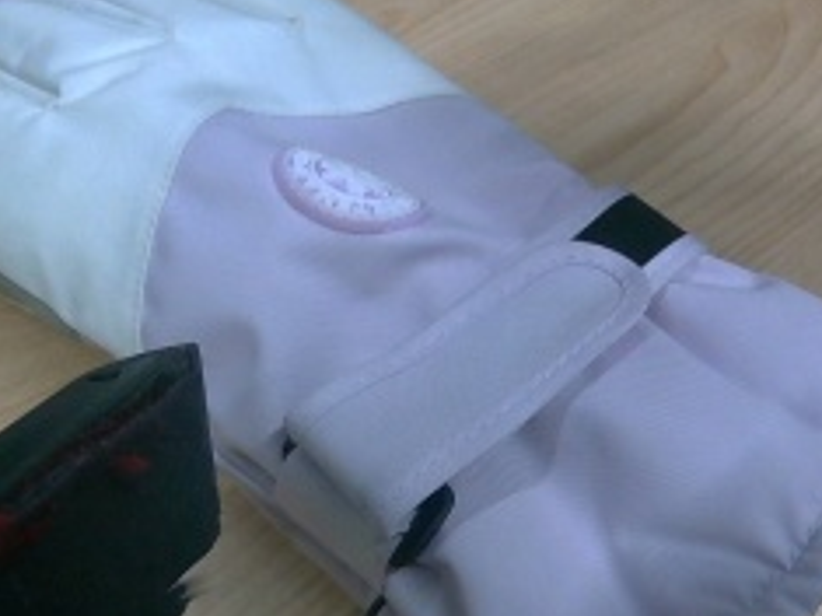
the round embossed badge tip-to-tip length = 2.6 centimetres
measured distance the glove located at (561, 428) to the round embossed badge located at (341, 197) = 6.1 centimetres
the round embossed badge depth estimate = 14.6 centimetres
